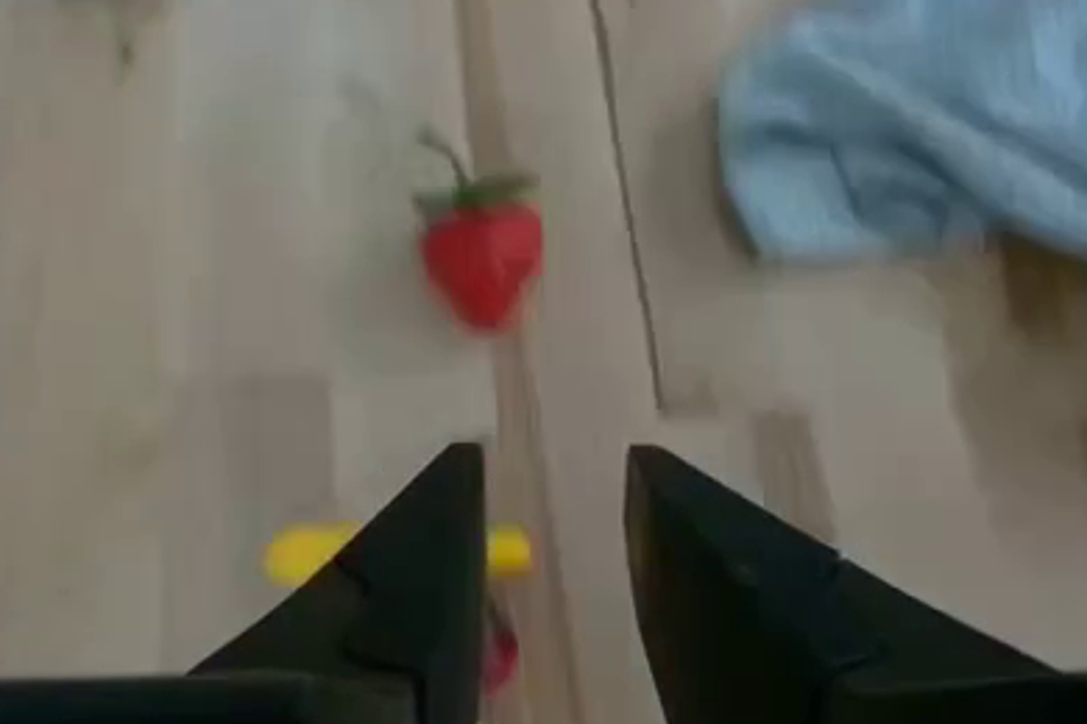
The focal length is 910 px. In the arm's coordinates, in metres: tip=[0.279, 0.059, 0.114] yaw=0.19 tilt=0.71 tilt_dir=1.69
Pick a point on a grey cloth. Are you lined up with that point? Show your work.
Grey cloth: at (1080, 68)
Where the gripper would land if it went straight down: (502, 572)
Gap right in the picture ~ 0.168 m
Gap up in the picture ~ 0.142 m
Picture right, in the arm's axes = (cos(yaw), sin(yaw)) = (cos(0.19), sin(0.19)) = (0.982, 0.189)
Picture up, in the arm's axes = (-sin(yaw), cos(yaw)) = (-0.189, 0.982)
Move = gap right * picture right + gap up * picture up = 0.168 * (0.982, 0.189) + 0.142 * (-0.189, 0.982) = (0.138, 0.171) m
New position = tip + move = (0.279, 0.059) + (0.138, 0.171) = (0.417, 0.230) m
Distance to move = sqrt(0.138**2 + 0.171**2) = 0.220 m
Lined up (within 0.02 m)? 0.220 >= 0.02, so no
